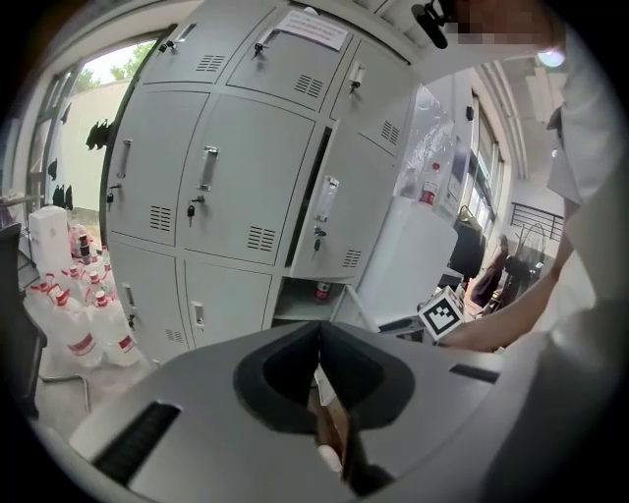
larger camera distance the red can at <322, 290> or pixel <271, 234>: The red can at <322, 290>.
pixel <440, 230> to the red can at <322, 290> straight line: 59.9 cm.
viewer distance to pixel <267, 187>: 34.9 cm.
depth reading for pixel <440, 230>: 52.9 cm.
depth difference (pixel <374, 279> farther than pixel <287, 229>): 12.7 cm.
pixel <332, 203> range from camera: 36.4 cm.
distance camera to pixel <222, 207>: 33.1 cm.
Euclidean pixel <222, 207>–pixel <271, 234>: 14.6 cm.
